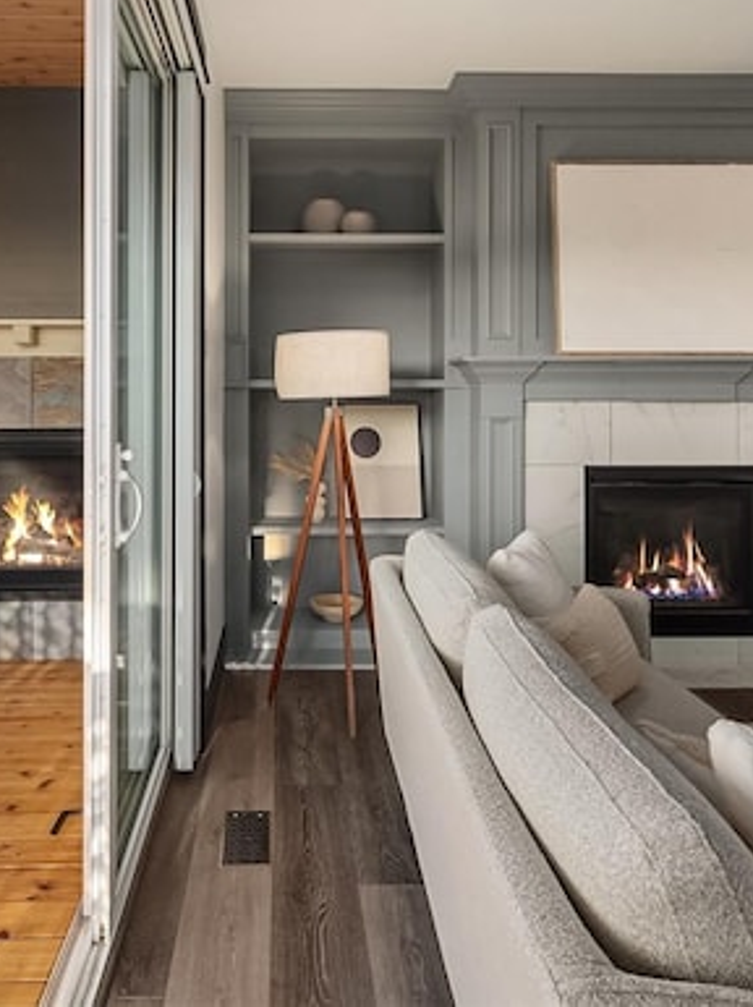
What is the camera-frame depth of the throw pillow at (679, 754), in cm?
172.8
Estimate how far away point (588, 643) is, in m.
2.398
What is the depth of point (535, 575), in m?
2.445
